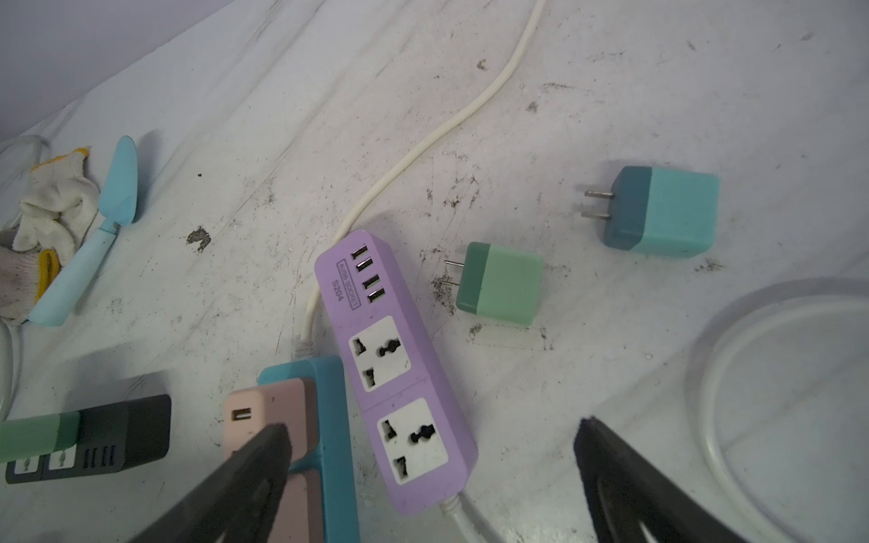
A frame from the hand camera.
If you stood behind the lens, would the teal plug seen at [662, 213] be on your right compared to the purple power strip seen at [421, 436]?
yes

Reading the picture downward from its upper edge, which comes last, the teal plug seen at [662, 213] or the purple power strip seen at [421, 436]?
the purple power strip

To tow the green plug seen at [499, 285] farther from the teal plug seen at [662, 213], which way should the robot drag it, right or left?
left

